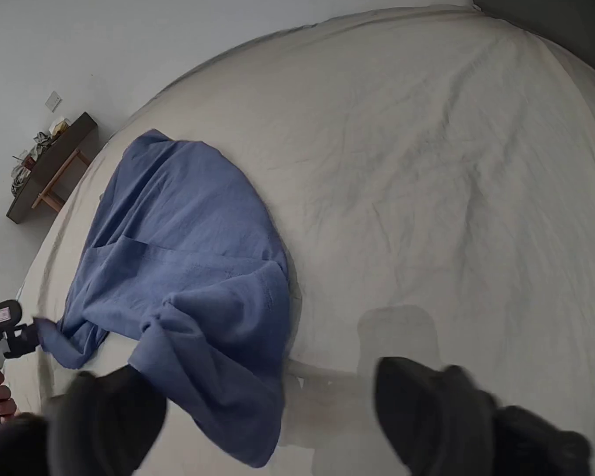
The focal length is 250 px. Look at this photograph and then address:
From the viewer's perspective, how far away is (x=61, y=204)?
941 millimetres

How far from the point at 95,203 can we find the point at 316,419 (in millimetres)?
706

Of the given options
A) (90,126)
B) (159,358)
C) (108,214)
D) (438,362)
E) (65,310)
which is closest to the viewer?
(159,358)

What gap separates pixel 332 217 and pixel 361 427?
16.7cm

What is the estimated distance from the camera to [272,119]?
37.4 centimetres

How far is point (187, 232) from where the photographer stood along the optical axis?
0.882ft

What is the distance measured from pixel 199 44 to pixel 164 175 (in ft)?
3.469

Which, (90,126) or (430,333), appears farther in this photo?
(90,126)

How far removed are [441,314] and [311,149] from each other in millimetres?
225

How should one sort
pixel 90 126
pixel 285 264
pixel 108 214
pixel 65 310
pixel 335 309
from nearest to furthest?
pixel 335 309 < pixel 285 264 < pixel 65 310 < pixel 108 214 < pixel 90 126

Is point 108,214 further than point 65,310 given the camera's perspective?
Yes

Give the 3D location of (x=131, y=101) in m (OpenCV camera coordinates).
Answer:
(-0.961, -0.846, 1.132)

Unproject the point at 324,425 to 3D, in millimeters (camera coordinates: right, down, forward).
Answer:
(21, 118, 129)

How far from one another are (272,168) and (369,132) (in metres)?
0.124

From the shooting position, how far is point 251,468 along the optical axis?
0.390ft

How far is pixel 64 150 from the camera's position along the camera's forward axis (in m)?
0.969

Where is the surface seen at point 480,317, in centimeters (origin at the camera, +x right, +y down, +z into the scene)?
(12.5, 5.0, 13.4)

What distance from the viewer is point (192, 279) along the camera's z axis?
220mm

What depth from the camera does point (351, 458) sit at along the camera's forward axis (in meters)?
0.111

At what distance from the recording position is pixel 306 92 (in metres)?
0.391

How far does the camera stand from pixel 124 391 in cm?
4.7

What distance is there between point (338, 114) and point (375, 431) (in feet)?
1.141

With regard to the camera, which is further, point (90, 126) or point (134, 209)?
point (90, 126)
